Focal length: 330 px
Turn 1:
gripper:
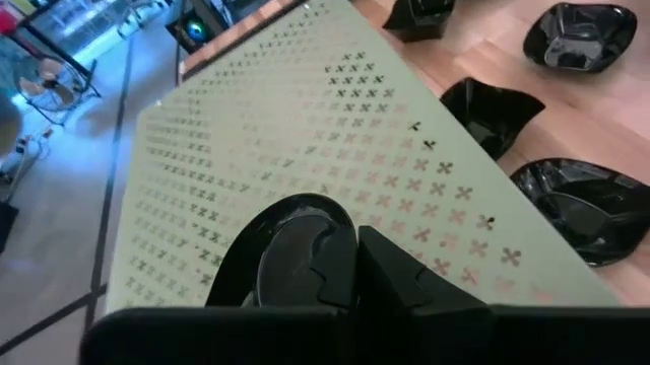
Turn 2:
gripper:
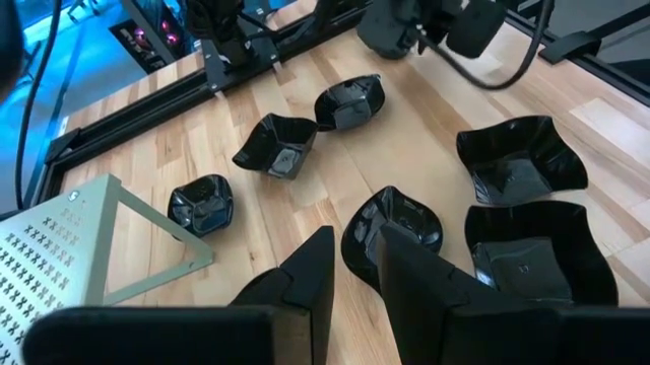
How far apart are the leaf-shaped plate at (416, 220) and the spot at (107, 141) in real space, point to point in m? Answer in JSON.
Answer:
{"estimate_m": 0.539}
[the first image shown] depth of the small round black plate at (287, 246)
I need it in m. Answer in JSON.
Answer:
{"estimate_m": 0.120}
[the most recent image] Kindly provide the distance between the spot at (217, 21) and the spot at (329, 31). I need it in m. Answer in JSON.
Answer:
{"estimate_m": 0.181}
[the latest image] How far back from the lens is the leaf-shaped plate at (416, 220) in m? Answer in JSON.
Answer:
{"estimate_m": 0.299}
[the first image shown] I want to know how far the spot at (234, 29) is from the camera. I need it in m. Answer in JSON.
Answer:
{"estimate_m": 0.745}
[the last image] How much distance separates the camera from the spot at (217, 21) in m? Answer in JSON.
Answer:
{"estimate_m": 0.466}
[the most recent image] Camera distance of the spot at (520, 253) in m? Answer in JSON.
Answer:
{"estimate_m": 0.276}
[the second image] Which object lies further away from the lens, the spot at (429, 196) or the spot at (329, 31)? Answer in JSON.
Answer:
{"estimate": "spot at (329, 31)"}
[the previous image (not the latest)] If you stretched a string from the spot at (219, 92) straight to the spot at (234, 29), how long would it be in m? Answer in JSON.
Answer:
{"estimate_m": 0.549}
